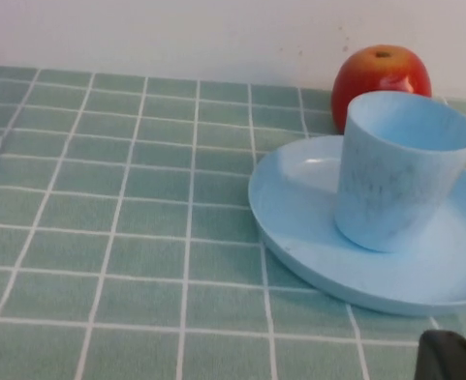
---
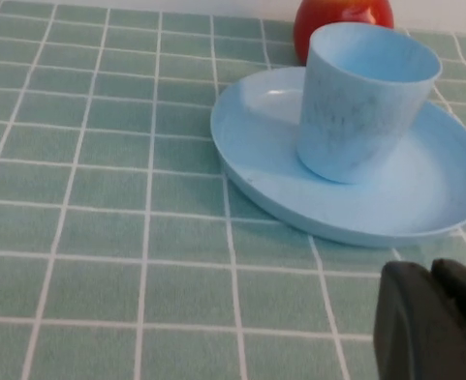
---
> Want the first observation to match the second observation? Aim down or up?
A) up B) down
B
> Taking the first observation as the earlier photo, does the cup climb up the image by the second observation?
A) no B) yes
B
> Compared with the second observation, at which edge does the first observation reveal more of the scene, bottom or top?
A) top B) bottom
A
